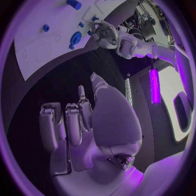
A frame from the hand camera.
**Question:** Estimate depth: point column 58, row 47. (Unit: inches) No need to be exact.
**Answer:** 6 inches

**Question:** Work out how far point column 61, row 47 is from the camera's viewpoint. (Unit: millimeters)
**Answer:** 172 millimeters

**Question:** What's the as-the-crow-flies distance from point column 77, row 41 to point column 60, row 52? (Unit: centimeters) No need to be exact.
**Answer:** 9 centimeters

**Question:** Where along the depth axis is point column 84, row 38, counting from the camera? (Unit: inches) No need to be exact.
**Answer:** 10 inches

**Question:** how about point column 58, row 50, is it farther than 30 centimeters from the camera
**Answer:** Nope

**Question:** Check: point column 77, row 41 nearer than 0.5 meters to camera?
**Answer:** Yep

